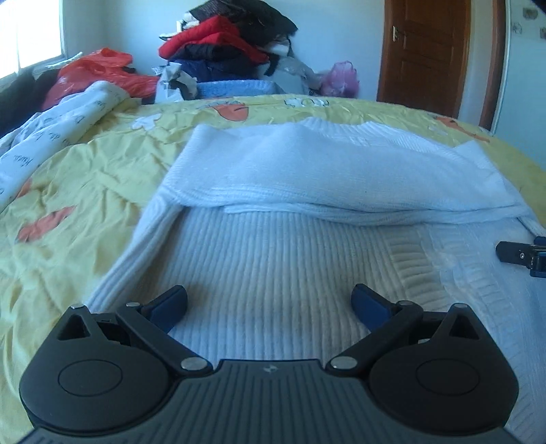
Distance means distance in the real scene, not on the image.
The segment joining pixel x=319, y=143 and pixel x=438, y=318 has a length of 9.0 inches.
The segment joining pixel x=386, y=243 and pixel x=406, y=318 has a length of 4.3 inches.
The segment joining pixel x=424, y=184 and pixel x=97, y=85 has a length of 26.9 inches.
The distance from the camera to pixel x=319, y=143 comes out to 10.6 inches.
